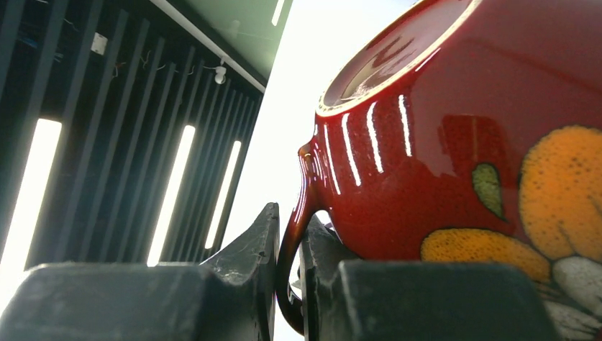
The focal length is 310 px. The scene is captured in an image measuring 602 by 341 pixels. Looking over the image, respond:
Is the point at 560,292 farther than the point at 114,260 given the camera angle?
No

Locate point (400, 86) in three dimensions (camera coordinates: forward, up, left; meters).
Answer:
(0.072, 0.019, -0.023)

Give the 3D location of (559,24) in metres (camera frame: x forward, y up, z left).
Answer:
(0.062, 0.029, -0.051)

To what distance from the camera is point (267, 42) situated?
2156 mm

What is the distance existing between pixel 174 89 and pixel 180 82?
61 mm

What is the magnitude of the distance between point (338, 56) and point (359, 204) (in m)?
0.77

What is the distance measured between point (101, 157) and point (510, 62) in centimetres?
201.3

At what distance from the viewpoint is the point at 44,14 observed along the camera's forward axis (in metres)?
1.27

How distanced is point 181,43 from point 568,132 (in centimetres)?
224.8

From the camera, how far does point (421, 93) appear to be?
0.07 m

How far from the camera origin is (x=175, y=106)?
6.754 feet

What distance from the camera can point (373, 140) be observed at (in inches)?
3.02

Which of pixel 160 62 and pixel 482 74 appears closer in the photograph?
pixel 482 74

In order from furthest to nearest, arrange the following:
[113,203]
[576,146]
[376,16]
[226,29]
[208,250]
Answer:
[208,250]
[226,29]
[113,203]
[376,16]
[576,146]

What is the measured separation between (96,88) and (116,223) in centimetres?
82.5

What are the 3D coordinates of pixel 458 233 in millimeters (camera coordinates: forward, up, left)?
(70, -14, -35)

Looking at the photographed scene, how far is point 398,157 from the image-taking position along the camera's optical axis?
0.242ft

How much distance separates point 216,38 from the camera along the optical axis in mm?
2072

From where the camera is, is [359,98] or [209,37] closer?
[359,98]

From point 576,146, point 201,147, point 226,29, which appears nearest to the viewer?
point 576,146

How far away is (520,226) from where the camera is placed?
66 millimetres

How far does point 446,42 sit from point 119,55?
200.1 centimetres

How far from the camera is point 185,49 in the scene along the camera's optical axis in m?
2.04
